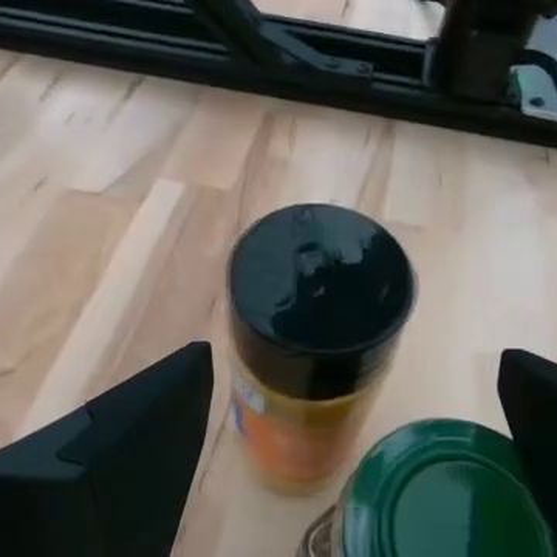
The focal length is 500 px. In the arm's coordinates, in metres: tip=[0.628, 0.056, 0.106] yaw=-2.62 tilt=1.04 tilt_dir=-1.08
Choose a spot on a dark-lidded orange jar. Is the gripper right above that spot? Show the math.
Dark-lidded orange jar: at (321, 279)
Spot straight below the gripper: (358, 374)
Offset right in the image ≈ -0.009 m
Offset up in the image ≈ 0.019 m
Image right, in the arm's axes = (cos(yaw), sin(yaw)) = (cos(-2.62), sin(-2.62)) = (-0.867, -0.498)
Image up, in the arm's axes = (-sin(yaw), cos(yaw)) = (0.498, -0.867)
Move = offset right × image right + offset up × image up = -0.009 × (-0.867, -0.498) + 0.019 × (0.498, -0.867) = (0.017, -0.012) m
New position = tip + move = (0.628, 0.056) + (0.017, -0.012) = (0.645, 0.044) m
Length of the move = √(0.017² + (-0.012)²) = 0.021 m
Lined up (within 0.02 m)? 0.021 ≥ 0.02, so no
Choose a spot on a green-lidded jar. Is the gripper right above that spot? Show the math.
Green-lidded jar: at (435, 497)
Spot straight below the gripper: (358, 374)
Offset right in the image ≈ 0.011 m
Offset up in the image ≈ -0.028 m
Image right, in the arm's axes = (cos(yaw), sin(yaw)) = (cos(-2.62), sin(-2.62)) = (-0.867, -0.498)
Image up, in the arm's axes = (-sin(yaw), cos(yaw)) = (0.498, -0.867)
Move = offset right × image right + offset up × image up = 0.011 × (-0.867, -0.498) + (-0.028) × (0.498, -0.867) = (-0.023, 0.019) m
New position = tip + move = (0.628, 0.056) + (-0.023, 0.019) = (0.605, 0.075) m
Length of the move = √((-0.023)² + 0.019²) = 0.030 m
Lined up (within 0.02 m)? 0.030 ≥ 0.02, so no
